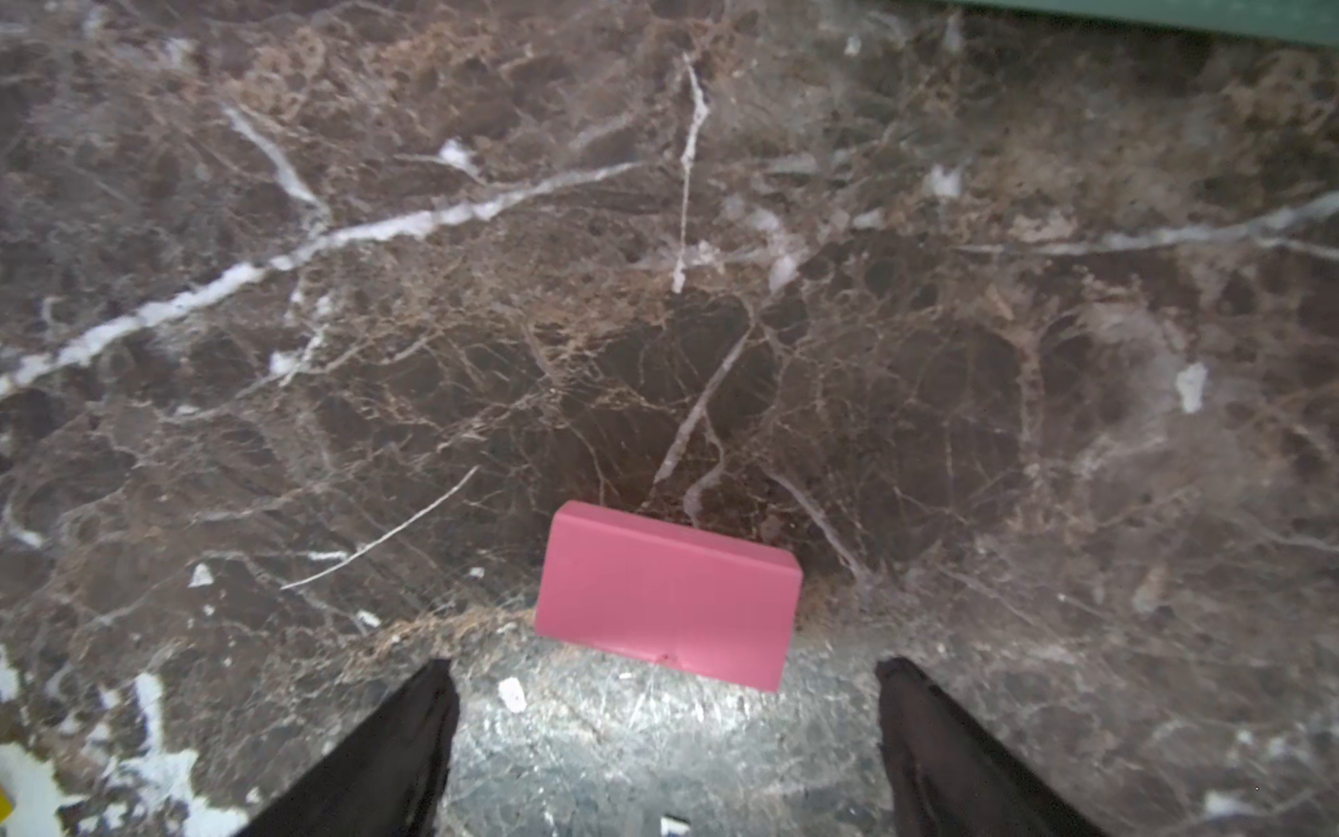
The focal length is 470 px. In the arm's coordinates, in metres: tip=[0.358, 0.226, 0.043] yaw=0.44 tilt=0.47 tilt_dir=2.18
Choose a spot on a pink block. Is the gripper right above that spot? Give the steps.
Pink block: pixel (653, 591)
Going straight down, the gripper lands at: (673, 648)
Gap right in the picture ≈ -0.004 m
Gap up in the picture ≈ 0.013 m
Picture right, in the arm's axes = (cos(yaw), sin(yaw)) = (cos(0.44), sin(0.44)) = (0.905, 0.426)
Picture up, in the arm's axes = (-sin(yaw), cos(yaw)) = (-0.426, 0.905)
Move = gap right × picture right + gap up × picture up = -0.004 × (0.905, 0.426) + 0.013 × (-0.426, 0.905) = (-0.009, 0.010) m
Goal = tip + move = (0.358, 0.226) + (-0.009, 0.010) = (0.349, 0.236) m
Length of the move = √((-0.009)² + 0.010²) = 0.013 m
Lined up (within 0.02 m)? 0.013 < 0.02, so yes
